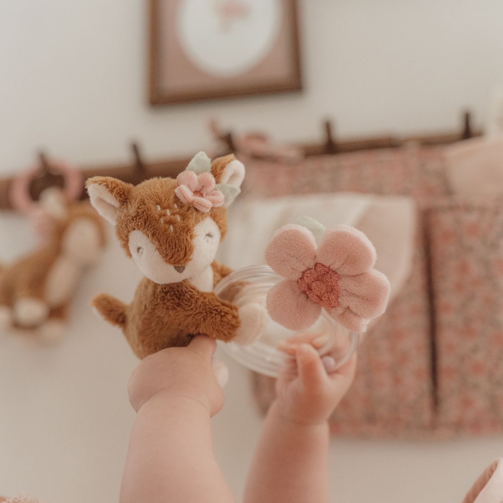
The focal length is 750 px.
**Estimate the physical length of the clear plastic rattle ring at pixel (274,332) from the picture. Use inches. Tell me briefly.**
Best guess, 3.8 inches.

